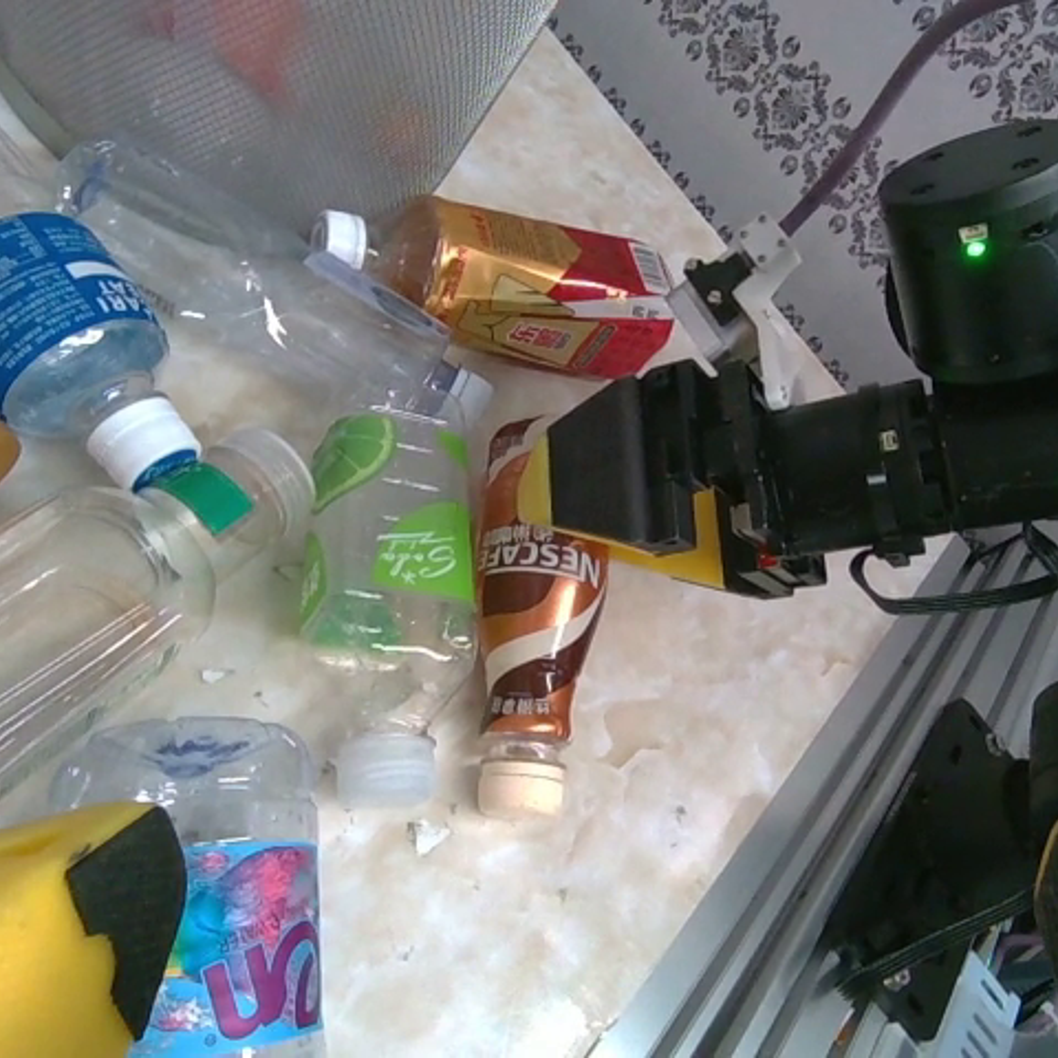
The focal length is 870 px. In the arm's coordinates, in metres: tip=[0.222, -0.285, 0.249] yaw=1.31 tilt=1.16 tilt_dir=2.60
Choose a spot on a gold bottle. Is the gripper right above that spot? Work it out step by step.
Gold bottle: pixel (541, 298)
Where the gripper would land: (234, 1008)
Offset right in the picture ≈ 0.069 m
Offset up in the picture ≈ 0.308 m
Picture right, in the arm's axes = (cos(yaw), sin(yaw)) = (cos(1.31), sin(1.31)) = (0.258, 0.966)
Picture up, in the arm's axes = (-sin(yaw), cos(yaw)) = (-0.966, 0.258)
Move = offset right · picture right + offset up · picture up = 0.069 · (0.258, 0.966) + 0.308 · (-0.966, 0.258) = (-0.280, 0.146) m
New position = tip + move = (0.222, -0.285) + (-0.280, 0.146) = (-0.058, -0.139) m
Length of the move = √((-0.280)² + 0.146²) = 0.316 m
Lined up (within 0.02 m)? 0.316 ≥ 0.02, so no
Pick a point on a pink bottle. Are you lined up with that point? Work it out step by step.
Pink bottle: pixel (243, 970)
Where the gripper would land: (234, 1008)
Offset right in the picture ≈ 0.001 m
Offset up in the picture ≈ 0.009 m
Picture right, in the arm's axes = (cos(yaw), sin(yaw)) = (cos(1.31), sin(1.31)) = (0.258, 0.966)
Picture up, in the arm's axes = (-sin(yaw), cos(yaw)) = (-0.966, 0.258)
Move = offset right · picture right + offset up · picture up = 0.001 · (0.258, 0.966) + 0.009 · (-0.966, 0.258) = (-0.008, 0.003) m
New position = tip + move = (0.222, -0.285) + (-0.008, 0.003) = (0.214, -0.282) m
Length of the move = √((-0.008)² + 0.003²) = 0.009 m
Lined up (within 0.02 m)? 0.009 < 0.02, so yes
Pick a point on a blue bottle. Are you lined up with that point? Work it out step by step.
Blue bottle: pixel (12, 298)
Where the gripper would land: (234, 1008)
Offset right in the picture ≈ -0.113 m
Offset up in the picture ≈ 0.188 m
Picture right, in the arm's axes = (cos(yaw), sin(yaw)) = (cos(1.31), sin(1.31)) = (0.258, 0.966)
Picture up, in the arm's axes = (-sin(yaw), cos(yaw)) = (-0.966, 0.258)
Move = offset right · picture right + offset up · picture up = -0.113 · (0.258, 0.966) + 0.188 · (-0.966, 0.258) = (-0.211, -0.061) m
New position = tip + move = (0.222, -0.285) + (-0.211, -0.061) = (0.011, -0.346) m
Length of the move = √((-0.211)² + (-0.061)²) = 0.220 m
Lined up (within 0.02 m)? 0.220 ≥ 0.02, so no
